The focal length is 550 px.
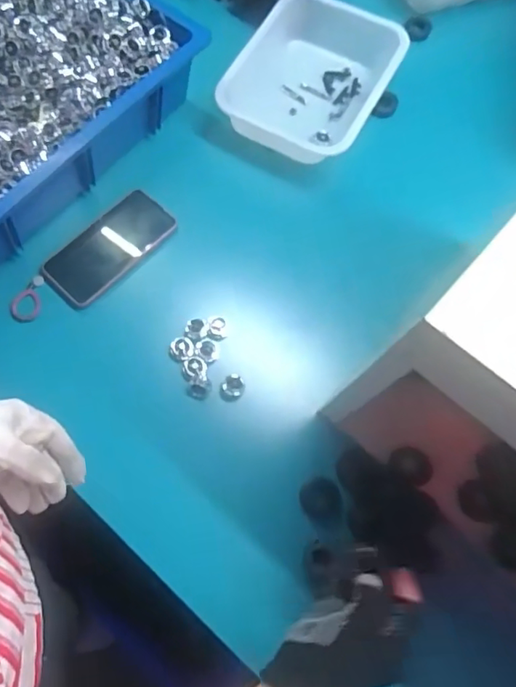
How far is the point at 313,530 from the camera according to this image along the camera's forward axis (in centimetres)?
60.1

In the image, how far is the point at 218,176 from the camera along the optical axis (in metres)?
0.772

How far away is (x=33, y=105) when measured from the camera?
658 mm

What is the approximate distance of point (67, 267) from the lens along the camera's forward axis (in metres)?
0.642

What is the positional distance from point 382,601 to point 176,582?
193 mm

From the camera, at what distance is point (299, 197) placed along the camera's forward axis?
78.5 cm

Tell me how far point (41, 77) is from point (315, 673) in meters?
0.705

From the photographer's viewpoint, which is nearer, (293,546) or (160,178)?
(293,546)

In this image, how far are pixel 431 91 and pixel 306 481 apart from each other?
0.584 m

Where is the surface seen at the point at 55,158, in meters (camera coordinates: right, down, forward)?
(-0.237, -0.213, 0.581)

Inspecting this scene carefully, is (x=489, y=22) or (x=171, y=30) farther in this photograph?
(x=489, y=22)

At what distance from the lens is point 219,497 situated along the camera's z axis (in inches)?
23.86

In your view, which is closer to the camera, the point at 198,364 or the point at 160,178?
the point at 198,364

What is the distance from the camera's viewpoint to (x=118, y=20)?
66.4cm

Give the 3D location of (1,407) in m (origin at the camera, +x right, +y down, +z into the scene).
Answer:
(-0.222, 0.055, 0.439)

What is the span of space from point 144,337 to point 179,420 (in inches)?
4.08

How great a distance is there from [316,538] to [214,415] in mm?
157

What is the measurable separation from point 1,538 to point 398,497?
39.3 centimetres

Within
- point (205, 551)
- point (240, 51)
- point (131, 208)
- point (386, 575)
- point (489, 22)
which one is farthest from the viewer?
point (489, 22)

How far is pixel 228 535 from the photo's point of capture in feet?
1.939

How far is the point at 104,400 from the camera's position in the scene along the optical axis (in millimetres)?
627

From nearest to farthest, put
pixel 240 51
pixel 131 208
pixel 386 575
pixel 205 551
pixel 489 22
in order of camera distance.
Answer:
1. pixel 386 575
2. pixel 205 551
3. pixel 131 208
4. pixel 240 51
5. pixel 489 22

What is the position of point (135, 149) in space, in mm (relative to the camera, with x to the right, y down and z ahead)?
(-177, -271, 727)
